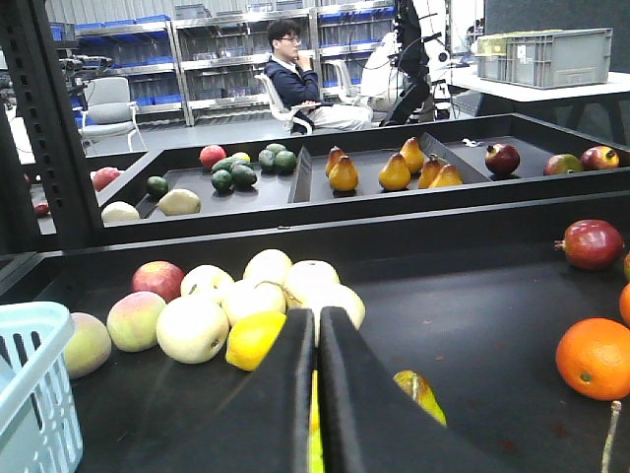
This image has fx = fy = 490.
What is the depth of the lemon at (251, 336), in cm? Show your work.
Real size ≈ 7.0 cm
Edges: (236, 365), (266, 311)
Size in pixels = √((266 - 236)² + (365 - 311)²) = 62 px
Distance = focal length · real size / size in pixels = 490 · 7.0 / 62 = 55.3 cm
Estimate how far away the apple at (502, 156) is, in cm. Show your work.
Real size ≈ 7.3 cm
Edges: (502, 144), (502, 174)
Size in pixels = 174 - 144 = 30 px
Distance = focal length · real size / size in pixels = 490 · 7.3 / 30 = 119.2 cm
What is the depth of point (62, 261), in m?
0.814
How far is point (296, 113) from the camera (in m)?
3.306
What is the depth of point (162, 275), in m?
0.717
